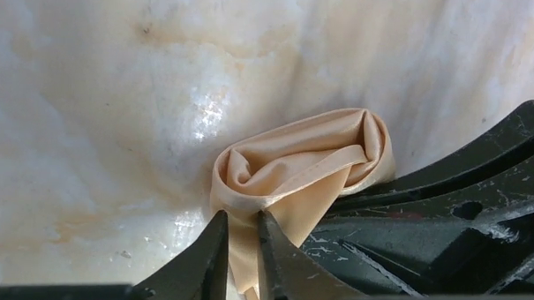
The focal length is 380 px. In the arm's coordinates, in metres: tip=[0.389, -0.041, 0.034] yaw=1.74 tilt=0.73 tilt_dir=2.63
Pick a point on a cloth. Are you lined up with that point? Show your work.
Cloth: pixel (313, 161)
Where the gripper would land if lowered vertically: (243, 221)
Offset right in the image ~ 0.028 m
Offset up in the image ~ 0.022 m
Image right, in the arm's axes = (cos(yaw), sin(yaw)) = (cos(1.74), sin(1.74)) = (-0.168, 0.986)
Image up, in the arm's axes = (-sin(yaw), cos(yaw)) = (-0.986, -0.168)
Move = offset right * image right + offset up * image up = 0.028 * (-0.168, 0.986) + 0.022 * (-0.986, -0.168) = (-0.026, 0.024) m
Target = tip + move = (0.389, -0.041) + (-0.026, 0.024) = (0.363, -0.017) m
Distance to move = sqrt((-0.026)**2 + 0.024**2) = 0.035 m
Lined up (within 0.02 m)? 0.035 >= 0.02, so no
